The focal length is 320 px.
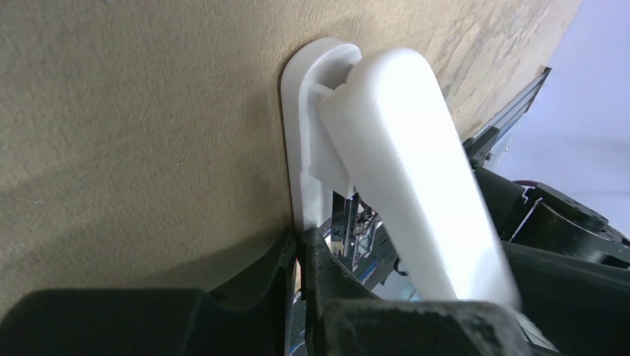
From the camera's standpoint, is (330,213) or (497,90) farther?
(497,90)

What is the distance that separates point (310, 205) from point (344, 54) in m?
0.061

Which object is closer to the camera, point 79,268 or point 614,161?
point 79,268

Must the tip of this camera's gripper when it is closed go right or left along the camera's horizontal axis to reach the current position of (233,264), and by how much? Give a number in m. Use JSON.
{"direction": "left", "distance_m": 0.027}

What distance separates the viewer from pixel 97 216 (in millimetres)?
75

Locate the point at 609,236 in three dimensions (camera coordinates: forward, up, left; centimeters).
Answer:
(25.5, -4.5, -23.4)

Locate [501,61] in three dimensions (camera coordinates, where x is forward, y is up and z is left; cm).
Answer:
(27.6, 10.4, -15.9)

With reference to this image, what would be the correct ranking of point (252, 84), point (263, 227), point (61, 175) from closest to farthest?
point (61, 175), point (252, 84), point (263, 227)

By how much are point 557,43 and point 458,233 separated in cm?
50.5

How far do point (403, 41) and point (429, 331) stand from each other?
133 millimetres

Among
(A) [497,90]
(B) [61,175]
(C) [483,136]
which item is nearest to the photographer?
(B) [61,175]

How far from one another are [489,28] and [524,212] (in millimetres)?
178

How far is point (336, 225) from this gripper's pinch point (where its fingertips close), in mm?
17

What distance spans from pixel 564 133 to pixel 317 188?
1.845ft

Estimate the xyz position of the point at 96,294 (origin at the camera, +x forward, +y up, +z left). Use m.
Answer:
(0.032, -0.011, 0.022)

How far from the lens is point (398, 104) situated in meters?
0.089

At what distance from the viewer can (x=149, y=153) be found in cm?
7.7

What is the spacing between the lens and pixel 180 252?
10.2 centimetres

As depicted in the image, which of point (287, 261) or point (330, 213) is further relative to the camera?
point (330, 213)

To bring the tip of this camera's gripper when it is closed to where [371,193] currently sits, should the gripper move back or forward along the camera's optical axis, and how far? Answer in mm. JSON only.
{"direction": "back", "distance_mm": 46}

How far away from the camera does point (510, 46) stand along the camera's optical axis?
27.4 centimetres

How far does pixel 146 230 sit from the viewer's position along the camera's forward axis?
87mm

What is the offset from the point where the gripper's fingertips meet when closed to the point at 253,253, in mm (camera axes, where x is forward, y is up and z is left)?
(-13, -6, 20)

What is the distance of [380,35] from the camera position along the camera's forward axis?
0.122 metres

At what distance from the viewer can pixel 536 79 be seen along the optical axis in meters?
0.481

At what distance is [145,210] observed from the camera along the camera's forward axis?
8.4 cm
